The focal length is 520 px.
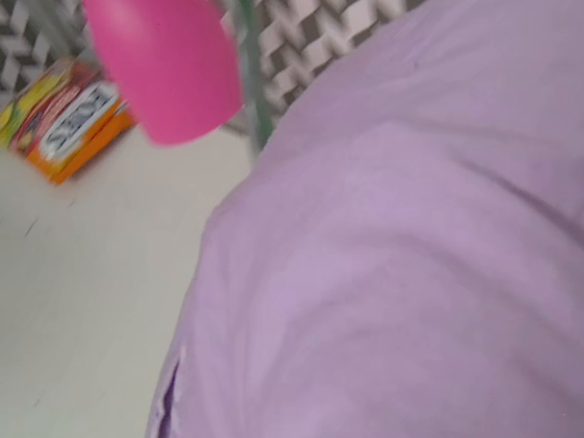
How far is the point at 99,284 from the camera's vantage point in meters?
0.438

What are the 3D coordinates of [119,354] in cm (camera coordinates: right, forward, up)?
(-13.1, 39.5, -9.8)

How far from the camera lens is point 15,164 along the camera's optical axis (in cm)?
55.9

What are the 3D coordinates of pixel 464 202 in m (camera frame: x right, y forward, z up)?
(0.031, 0.092, 0.002)

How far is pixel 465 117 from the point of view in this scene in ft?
0.360

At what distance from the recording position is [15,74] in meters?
0.658

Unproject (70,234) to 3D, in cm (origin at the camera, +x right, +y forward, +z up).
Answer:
(-19.9, 47.8, -1.5)

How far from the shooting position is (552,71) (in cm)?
11.1

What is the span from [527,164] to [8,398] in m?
0.420

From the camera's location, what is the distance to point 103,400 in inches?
14.83

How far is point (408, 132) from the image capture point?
0.357 feet

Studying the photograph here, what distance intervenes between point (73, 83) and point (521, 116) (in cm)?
58.3

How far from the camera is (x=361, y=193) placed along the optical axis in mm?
104

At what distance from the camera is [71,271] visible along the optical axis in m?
0.452
